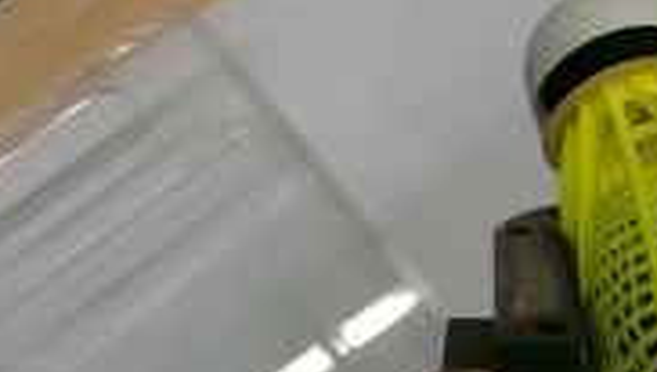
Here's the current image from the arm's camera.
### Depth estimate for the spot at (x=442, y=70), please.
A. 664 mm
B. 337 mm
B. 337 mm

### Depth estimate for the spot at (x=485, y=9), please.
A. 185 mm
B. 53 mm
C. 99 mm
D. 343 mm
D. 343 mm

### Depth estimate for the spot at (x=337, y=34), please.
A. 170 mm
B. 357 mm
B. 357 mm

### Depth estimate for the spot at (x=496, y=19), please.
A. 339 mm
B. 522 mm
A. 339 mm

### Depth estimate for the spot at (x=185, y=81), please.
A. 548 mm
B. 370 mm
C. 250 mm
B. 370 mm

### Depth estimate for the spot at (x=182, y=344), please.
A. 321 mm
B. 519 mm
A. 321 mm

